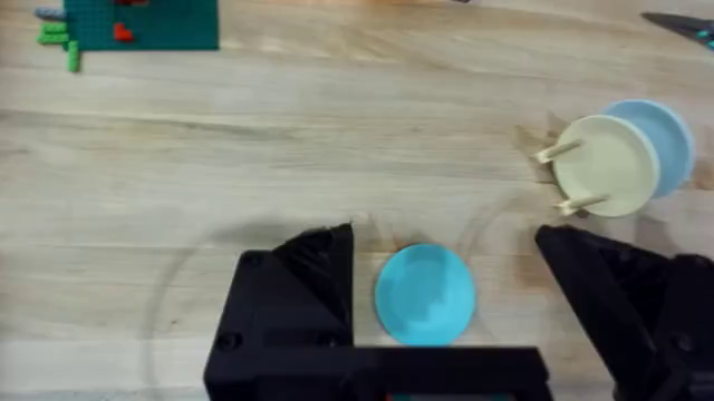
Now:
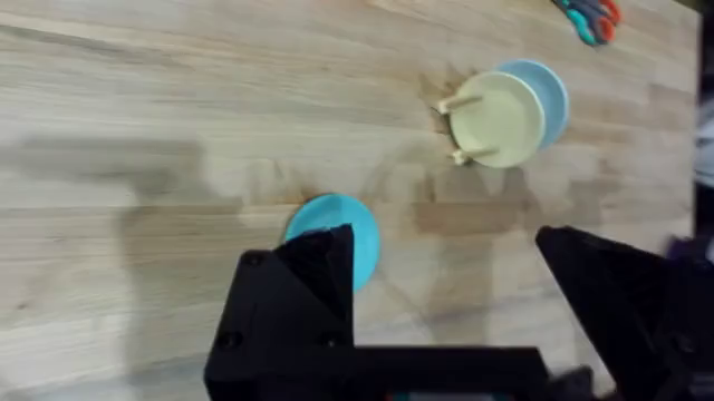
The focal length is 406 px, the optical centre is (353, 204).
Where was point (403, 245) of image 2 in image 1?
[504, 299]
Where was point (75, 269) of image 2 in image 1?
[209, 297]
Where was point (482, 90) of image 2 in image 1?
[581, 136]
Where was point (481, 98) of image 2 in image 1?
[580, 144]
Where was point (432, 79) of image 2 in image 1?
[530, 130]
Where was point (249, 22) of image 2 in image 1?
[349, 99]
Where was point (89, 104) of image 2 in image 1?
[228, 172]
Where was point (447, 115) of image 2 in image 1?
[550, 164]
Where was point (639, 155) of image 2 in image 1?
out of view
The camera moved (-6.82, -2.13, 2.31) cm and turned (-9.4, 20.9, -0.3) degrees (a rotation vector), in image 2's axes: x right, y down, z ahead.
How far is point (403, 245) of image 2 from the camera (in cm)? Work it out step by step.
In image 1: (504, 299)
Lens distortion: small
Corrected for the turn = (504, 299) rotated by (9.4, -20.9, 0.3) degrees = (347, 227)
Shift in x = 347 − 403 = -56 px
Pixels from centre = 347 − 353 = -6 px
Depth = (focal length × move right − pixels from centre × move ahead) ÷ shift = (406 × (-6.82) − (-6) × 2.31) ÷ (-56) = (-2768.92 − (-13.86)) ÷ (-56) = -2755.06 ÷ (-56) = 49.2 cm
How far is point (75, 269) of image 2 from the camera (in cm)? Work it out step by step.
In image 1: (209, 297)
Lens distortion: small
Corrected for the turn = (209, 297) rotated by (9.4, -20.9, 0.3) degrees = (14, 240)
Shift in x = 14 − 75 = -61 px
Pixels from centre = 14 − 353 = -339 px
Depth = (focal length × move right − pixels from centre × move ahead) ÷ shift = (406 × (-6.82) − (-339) × 2.31) ÷ (-61) = (-2768.92 − (-783.09)) ÷ (-61) = -1985.83 ÷ (-61) = 32.6 cm
